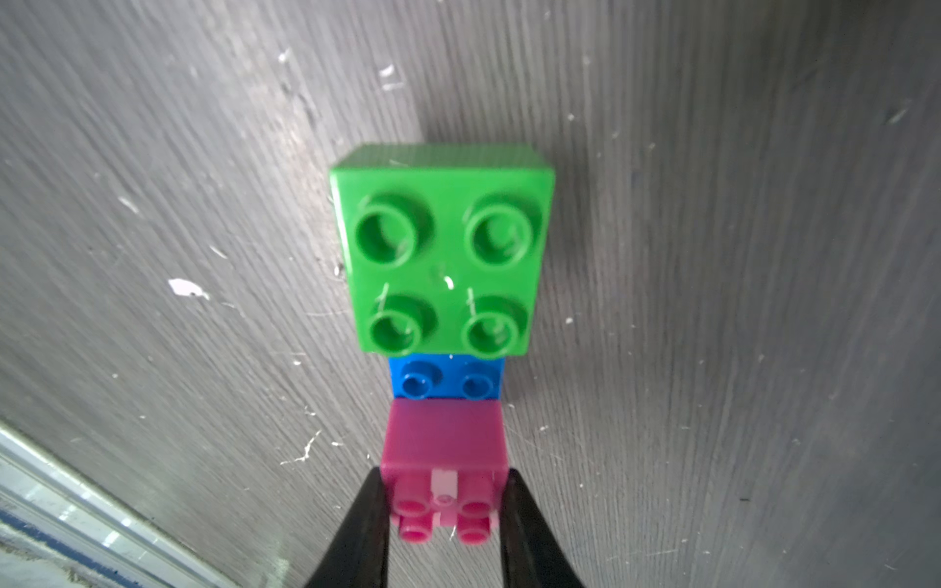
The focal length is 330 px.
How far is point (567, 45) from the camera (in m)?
0.068
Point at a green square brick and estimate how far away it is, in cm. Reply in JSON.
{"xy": [442, 211], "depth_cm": 5.6}
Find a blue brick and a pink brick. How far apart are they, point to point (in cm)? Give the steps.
Blue brick: at (426, 374), depth ~ 8.6 cm
Pink brick: at (446, 442), depth ~ 8.5 cm
Gap in the image plane ~ 1.7 cm
Depth gap = 8.6 - 8.5 = 0.1 cm
Straight-line distance = sqrt(gap in the image plane**2 + depth gap**2) = sqrt(1.7**2 + 0.1**2) = 1.7 cm
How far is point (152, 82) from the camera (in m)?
0.073
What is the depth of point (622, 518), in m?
0.164
